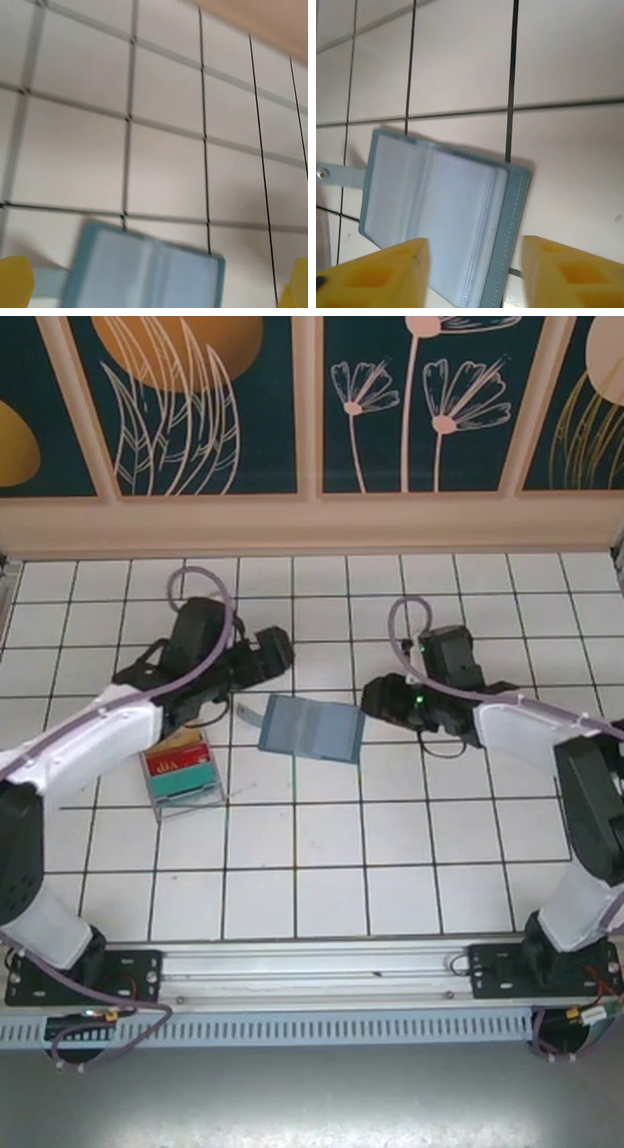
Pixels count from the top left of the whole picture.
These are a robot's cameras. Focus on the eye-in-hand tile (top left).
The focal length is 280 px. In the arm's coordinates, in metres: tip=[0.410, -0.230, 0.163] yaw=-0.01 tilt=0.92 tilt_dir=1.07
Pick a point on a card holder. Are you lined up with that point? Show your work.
Card holder: at (145, 286)
Going straight down, the gripper lands at: (59, 263)
Error right in the image ≈ 0.074 m
Error up in the image ≈ -0.019 m
Image right, in the arm's axes = (cos(yaw), sin(yaw)) = (cos(-0.01), sin(-0.01)) = (1.000, -0.010)
Image up, in the arm's axes = (-sin(yaw), cos(yaw)) = (0.010, 1.000)
Move = error right × image right + error up × image up = 0.074 × (1.000, -0.010) + (-0.019) × (0.010, 1.000) = (0.074, -0.020) m
New position = tip + move = (0.410, -0.230) + (0.074, -0.020) = (0.484, -0.250) m
Distance to move = √(0.074² + (-0.020)²) = 0.077 m
Lined up (within 0.02 m)? 0.077 ≥ 0.02, so no
